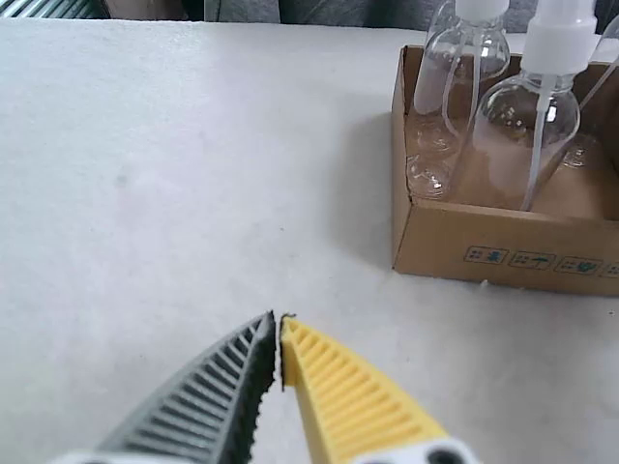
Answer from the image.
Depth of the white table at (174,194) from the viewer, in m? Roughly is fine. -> 0.28 metres.
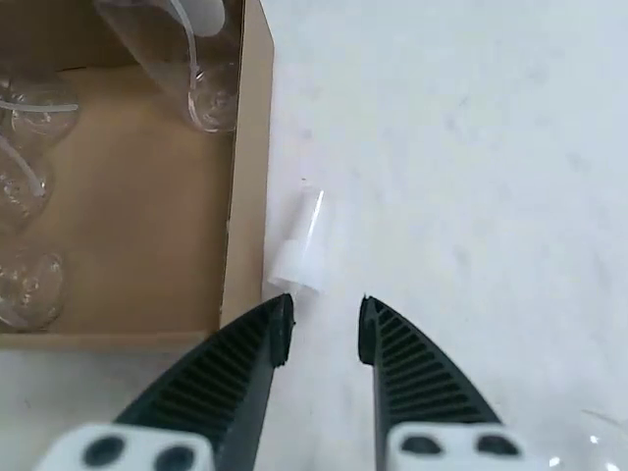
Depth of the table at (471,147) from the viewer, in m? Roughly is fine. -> 0.20 metres.
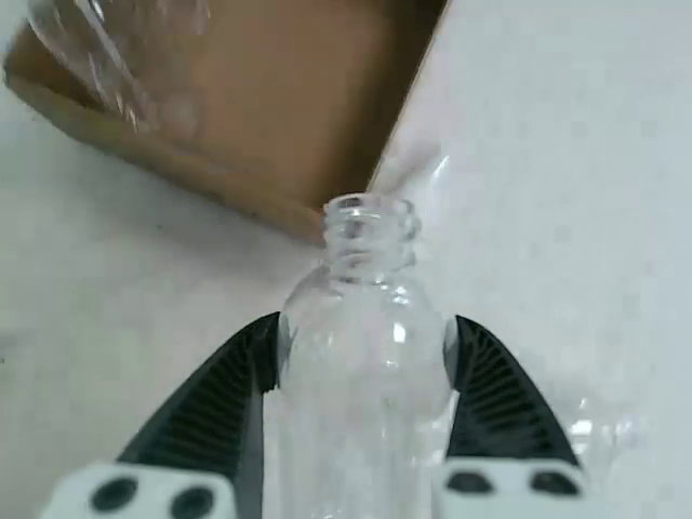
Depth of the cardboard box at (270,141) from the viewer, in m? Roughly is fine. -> 0.25 metres.
